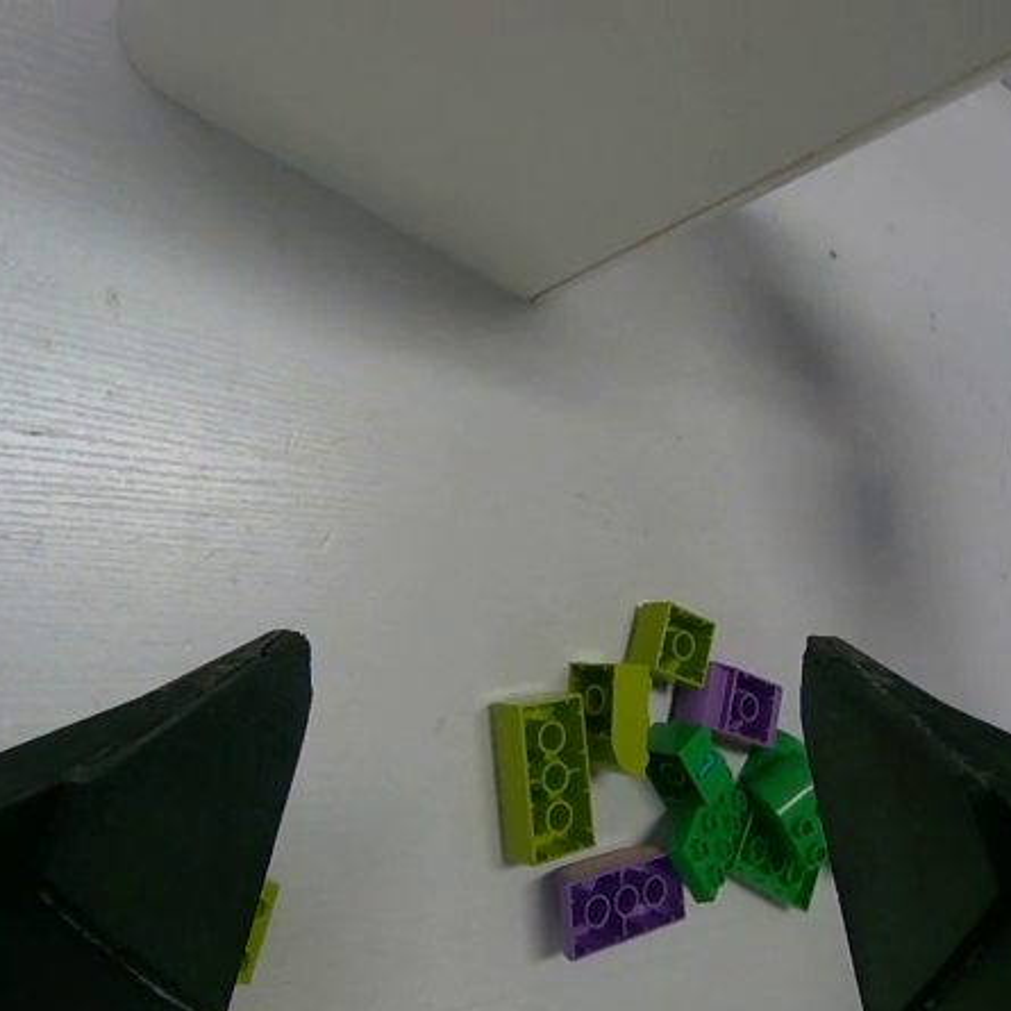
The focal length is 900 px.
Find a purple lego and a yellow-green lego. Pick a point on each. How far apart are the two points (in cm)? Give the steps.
Purple lego: pixel (623, 896), depth ≈ 38.0 cm
Yellow-green lego: pixel (541, 750), depth ≈ 35.6 cm
Difference in the image plane ≈ 7.6 cm
Depth difference = 38.0 - 35.6 = 2.4 cm
Total distance = √(difference in the image plane² + depth difference²) = √(7.6² + 2.4²) = 8.0 cm
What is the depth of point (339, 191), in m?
0.338
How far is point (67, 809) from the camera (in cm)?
8.1
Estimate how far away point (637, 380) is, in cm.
43.1
